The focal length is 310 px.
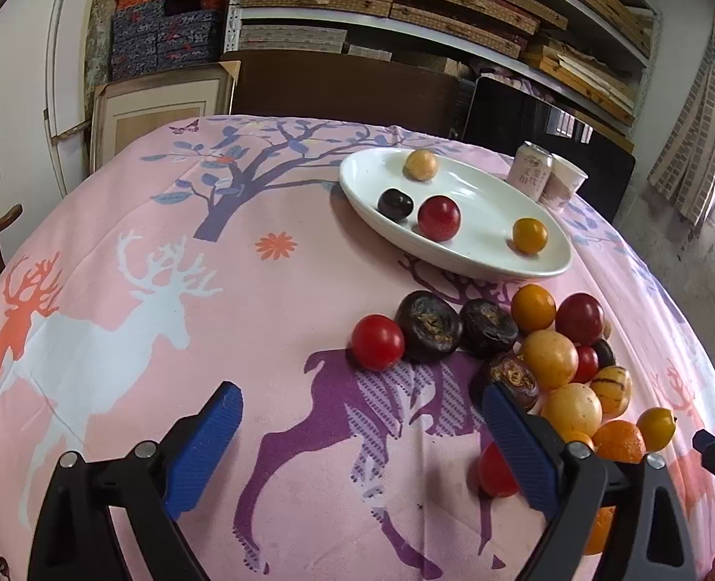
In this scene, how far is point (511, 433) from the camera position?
0.09 metres

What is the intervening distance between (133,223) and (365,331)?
229 millimetres

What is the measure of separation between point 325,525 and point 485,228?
30.6cm

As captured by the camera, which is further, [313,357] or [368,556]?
[313,357]

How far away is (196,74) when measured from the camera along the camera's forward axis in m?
0.81

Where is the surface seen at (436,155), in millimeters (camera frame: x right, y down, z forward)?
(106, -185, 388)

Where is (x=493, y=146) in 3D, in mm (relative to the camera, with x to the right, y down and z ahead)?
(523, -563, 1033)

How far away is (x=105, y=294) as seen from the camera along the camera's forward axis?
16.2 cm

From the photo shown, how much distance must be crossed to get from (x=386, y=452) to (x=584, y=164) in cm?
149.8

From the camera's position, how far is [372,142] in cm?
46.5

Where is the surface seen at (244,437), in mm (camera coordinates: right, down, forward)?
(-54, 70, 130)

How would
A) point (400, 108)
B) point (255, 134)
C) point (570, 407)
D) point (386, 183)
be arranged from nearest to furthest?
point (570, 407), point (386, 183), point (255, 134), point (400, 108)

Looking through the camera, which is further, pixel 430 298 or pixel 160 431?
pixel 430 298

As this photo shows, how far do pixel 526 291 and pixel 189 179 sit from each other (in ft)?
1.16

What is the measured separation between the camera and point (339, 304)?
0.670 feet

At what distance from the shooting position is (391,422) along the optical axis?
5.93 inches

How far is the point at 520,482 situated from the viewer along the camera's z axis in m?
0.07

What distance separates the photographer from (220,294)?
19.3 centimetres

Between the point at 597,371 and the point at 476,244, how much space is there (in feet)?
0.53

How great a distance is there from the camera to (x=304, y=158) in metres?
0.37

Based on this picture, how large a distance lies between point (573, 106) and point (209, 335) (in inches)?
64.69

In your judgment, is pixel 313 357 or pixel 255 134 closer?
pixel 313 357

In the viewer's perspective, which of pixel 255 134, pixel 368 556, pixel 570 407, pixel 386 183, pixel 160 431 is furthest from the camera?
pixel 255 134
